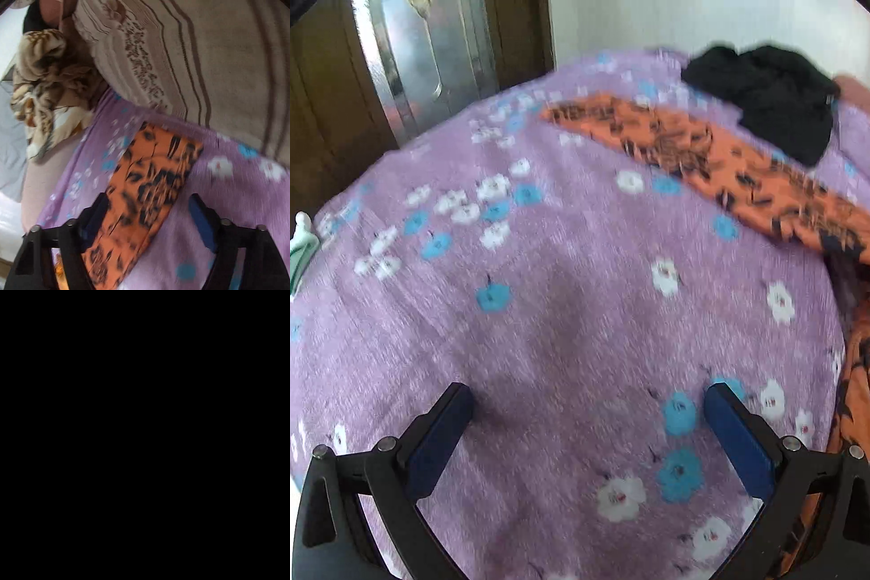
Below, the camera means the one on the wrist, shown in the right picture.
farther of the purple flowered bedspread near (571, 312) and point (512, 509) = the purple flowered bedspread near (571, 312)
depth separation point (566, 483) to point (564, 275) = 58 mm
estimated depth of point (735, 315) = 131 mm
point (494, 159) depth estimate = 227 mm
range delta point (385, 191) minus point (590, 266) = 58 mm
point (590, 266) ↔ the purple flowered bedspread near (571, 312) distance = 31 mm
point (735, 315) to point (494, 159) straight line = 233 mm
